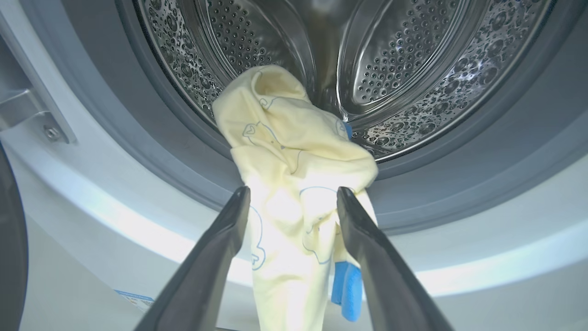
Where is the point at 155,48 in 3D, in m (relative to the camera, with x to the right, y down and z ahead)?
(-0.122, -0.100, 0.200)

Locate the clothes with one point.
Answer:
(284, 138)

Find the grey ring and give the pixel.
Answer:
[460,183]

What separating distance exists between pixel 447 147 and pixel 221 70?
0.235 meters

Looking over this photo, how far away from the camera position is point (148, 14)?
186 mm

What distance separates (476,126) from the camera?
0.157 metres

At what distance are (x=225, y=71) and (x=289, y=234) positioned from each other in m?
0.196

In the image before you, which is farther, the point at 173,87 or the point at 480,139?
the point at 173,87

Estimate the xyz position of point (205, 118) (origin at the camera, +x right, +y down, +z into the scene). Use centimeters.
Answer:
(-9.0, -4.3, 23.9)

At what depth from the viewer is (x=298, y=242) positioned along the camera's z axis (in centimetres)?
15.4

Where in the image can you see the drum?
[413,68]

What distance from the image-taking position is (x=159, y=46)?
20.2 cm

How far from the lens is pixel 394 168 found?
0.660 ft

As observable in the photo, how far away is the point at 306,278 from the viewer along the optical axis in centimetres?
14.5

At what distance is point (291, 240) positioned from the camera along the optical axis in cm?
15.4

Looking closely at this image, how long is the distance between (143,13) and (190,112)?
90 mm

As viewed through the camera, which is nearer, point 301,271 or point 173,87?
point 301,271

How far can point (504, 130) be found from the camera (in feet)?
0.445
